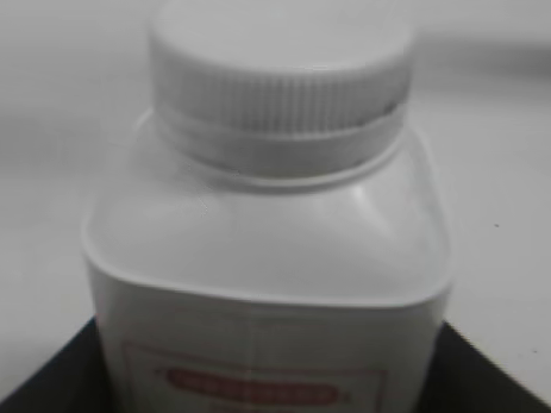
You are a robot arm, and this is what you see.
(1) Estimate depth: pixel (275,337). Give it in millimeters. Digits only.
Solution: 82
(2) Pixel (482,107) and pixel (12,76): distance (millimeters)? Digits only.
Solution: 249
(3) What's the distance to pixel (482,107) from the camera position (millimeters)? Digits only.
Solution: 308
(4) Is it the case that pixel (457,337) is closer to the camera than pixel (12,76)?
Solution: Yes.
